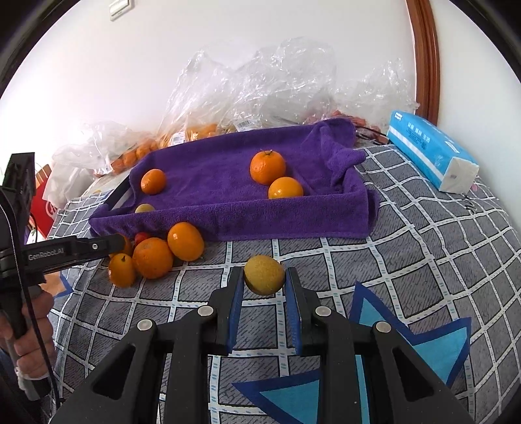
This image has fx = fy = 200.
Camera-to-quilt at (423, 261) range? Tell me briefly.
About 0.120 metres.

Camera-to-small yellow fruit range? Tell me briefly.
About 0.108 metres.

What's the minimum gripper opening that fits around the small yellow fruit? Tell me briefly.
Something like 0.023 metres.

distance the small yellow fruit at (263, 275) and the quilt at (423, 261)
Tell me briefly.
0.127 metres

